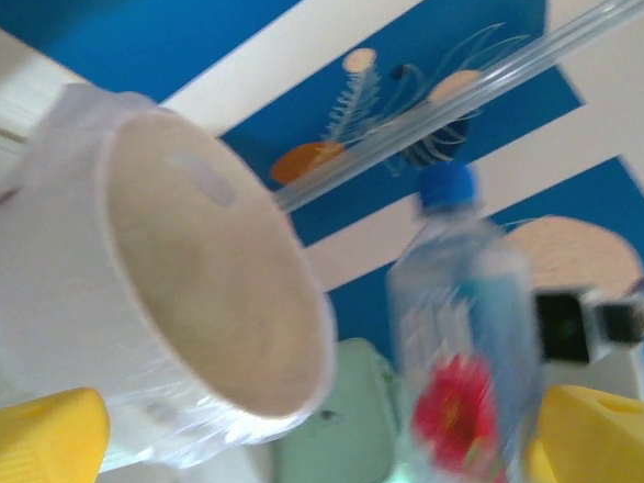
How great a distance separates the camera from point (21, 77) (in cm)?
51.7

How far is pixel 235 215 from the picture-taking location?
463mm

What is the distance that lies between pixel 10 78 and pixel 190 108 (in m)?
0.23

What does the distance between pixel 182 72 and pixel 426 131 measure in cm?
49.8

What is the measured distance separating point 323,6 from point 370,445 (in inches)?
25.23

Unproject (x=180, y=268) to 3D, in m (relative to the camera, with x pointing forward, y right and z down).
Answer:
(0.486, -0.161, 0.031)

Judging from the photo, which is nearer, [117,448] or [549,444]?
[549,444]

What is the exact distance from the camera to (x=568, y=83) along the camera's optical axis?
2.616 ft

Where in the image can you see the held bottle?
(461, 349)

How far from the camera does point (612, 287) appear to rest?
0.71 meters

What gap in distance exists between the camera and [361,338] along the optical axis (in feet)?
2.82

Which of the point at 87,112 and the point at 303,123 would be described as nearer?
the point at 87,112

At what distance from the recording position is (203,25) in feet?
1.78

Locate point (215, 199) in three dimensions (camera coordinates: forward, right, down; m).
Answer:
(0.453, -0.112, -0.044)

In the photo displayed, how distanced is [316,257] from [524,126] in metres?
0.48

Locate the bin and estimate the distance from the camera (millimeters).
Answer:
(51, 304), 228 millimeters

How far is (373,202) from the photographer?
914 millimetres

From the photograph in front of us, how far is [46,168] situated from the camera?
252 mm

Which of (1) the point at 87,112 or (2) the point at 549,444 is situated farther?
(1) the point at 87,112
